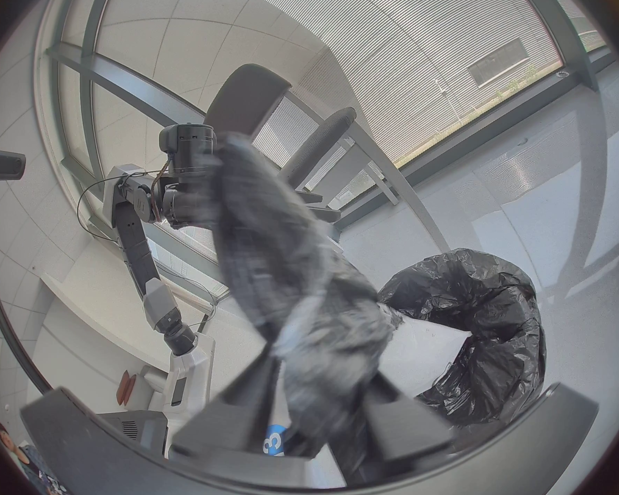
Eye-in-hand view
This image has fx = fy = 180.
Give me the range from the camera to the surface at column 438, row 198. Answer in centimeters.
54.0 cm
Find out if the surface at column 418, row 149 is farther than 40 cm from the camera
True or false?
True
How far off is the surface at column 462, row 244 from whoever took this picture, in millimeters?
399 mm
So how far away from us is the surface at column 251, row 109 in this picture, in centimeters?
48.9 cm
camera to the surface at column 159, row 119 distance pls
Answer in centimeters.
53.6 cm
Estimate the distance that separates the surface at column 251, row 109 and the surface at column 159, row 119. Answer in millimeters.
484 mm
